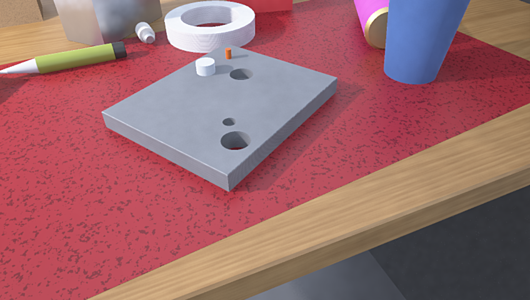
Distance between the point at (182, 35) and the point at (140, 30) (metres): 0.06
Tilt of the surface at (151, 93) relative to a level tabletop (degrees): 0
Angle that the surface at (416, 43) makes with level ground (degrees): 84
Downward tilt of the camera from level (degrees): 40
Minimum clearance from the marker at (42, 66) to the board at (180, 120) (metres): 0.09
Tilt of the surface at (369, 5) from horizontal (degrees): 48
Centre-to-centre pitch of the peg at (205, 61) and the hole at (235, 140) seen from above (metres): 0.12
